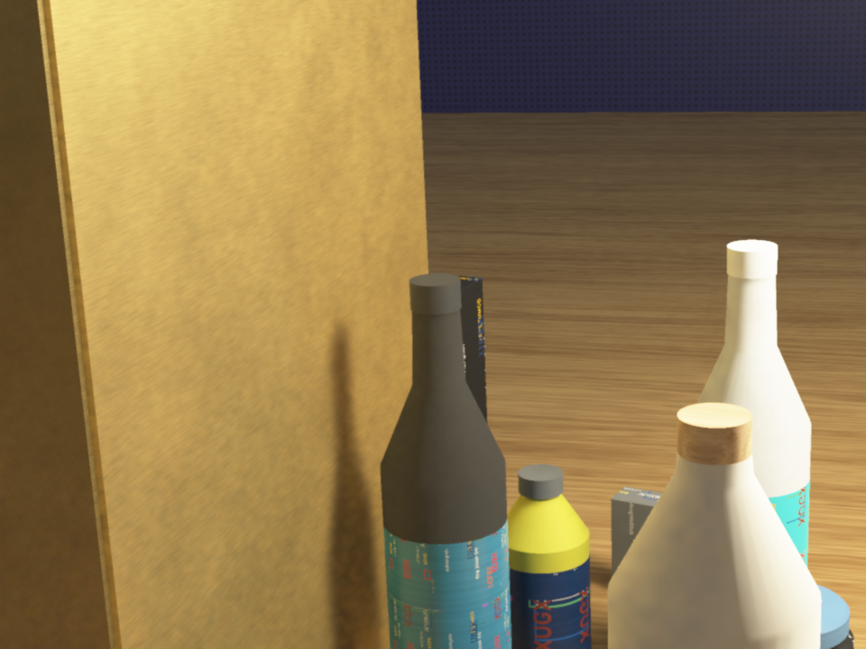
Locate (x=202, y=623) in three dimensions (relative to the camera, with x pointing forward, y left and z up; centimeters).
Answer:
(75.5, 11.4, -14.8)

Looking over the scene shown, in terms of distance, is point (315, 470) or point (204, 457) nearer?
point (204, 457)

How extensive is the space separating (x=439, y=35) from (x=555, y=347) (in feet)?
6.361

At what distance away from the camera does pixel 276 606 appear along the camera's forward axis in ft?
2.769

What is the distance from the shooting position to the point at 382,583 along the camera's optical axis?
1.016 m

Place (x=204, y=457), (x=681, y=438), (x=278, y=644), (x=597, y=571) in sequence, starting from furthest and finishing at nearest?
(x=597, y=571)
(x=278, y=644)
(x=204, y=457)
(x=681, y=438)

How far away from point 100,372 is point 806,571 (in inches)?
12.12

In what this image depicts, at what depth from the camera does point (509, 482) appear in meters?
1.375

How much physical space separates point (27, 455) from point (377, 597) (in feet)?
1.302

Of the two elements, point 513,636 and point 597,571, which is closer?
point 513,636

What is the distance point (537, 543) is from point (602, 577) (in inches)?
8.05

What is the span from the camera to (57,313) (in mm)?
633

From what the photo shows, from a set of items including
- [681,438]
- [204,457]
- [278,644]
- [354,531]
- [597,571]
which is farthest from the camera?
[597,571]

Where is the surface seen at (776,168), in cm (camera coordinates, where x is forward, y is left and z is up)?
(277.0, -62.5, 28.5)

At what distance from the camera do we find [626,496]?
1.137 m

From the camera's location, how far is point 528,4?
3493 mm

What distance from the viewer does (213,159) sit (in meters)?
0.744

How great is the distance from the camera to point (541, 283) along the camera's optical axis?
2049 millimetres

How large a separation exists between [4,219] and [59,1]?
93mm

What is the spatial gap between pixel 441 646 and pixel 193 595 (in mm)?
216

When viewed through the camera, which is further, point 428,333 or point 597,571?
point 597,571

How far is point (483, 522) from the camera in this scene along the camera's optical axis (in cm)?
89.7

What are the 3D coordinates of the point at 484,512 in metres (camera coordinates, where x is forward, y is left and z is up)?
(0.896, -0.031, -0.111)
